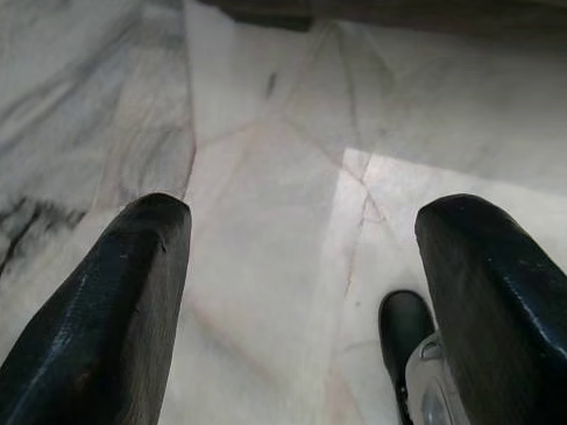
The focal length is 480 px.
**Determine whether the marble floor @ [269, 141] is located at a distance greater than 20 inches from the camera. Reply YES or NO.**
YES

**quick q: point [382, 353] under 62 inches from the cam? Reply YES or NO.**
YES

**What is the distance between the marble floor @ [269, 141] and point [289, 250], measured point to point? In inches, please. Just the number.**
6.3

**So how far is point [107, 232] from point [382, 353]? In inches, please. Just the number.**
23.6

